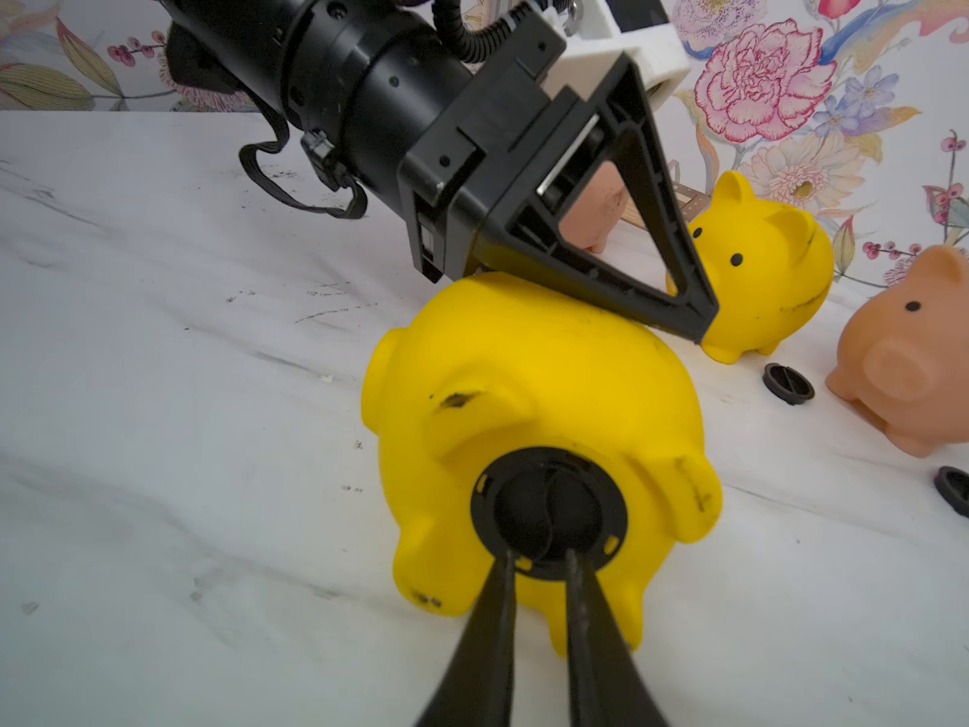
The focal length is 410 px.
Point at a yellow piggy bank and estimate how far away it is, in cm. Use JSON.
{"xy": [536, 458], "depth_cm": 10.2}
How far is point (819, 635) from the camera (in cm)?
17.2
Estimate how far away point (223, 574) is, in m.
0.140
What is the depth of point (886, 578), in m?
0.201
